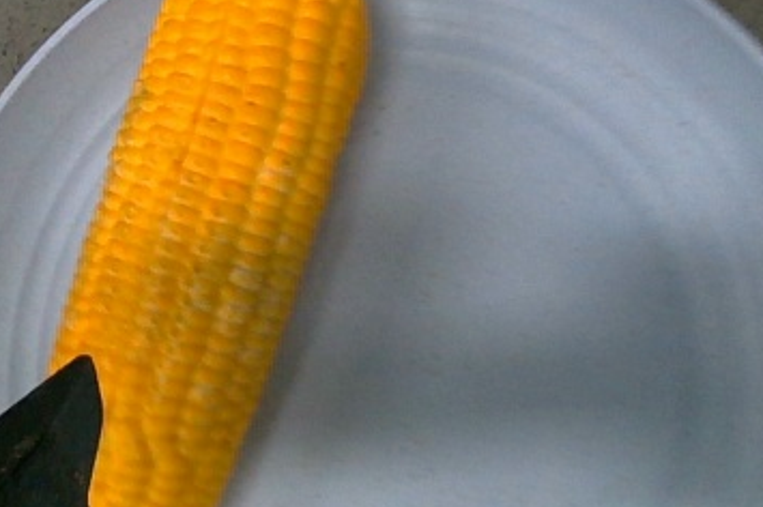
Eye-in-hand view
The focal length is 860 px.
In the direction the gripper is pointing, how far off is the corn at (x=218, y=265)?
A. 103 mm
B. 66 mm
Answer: B
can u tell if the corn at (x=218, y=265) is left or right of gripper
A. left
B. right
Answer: A
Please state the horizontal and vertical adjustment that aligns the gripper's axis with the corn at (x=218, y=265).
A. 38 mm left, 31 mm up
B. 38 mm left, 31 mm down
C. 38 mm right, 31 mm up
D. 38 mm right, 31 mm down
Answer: B
